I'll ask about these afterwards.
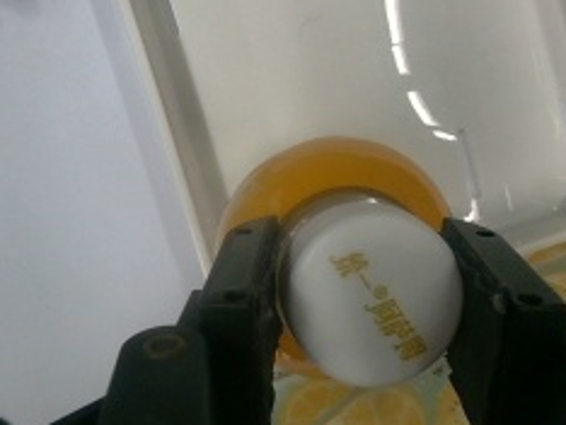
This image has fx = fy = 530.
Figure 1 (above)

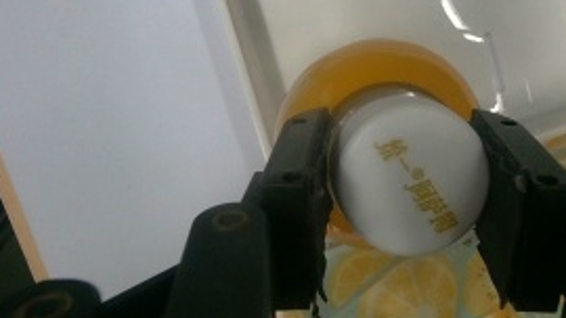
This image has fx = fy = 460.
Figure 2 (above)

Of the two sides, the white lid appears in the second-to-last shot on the right.
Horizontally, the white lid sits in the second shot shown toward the right.
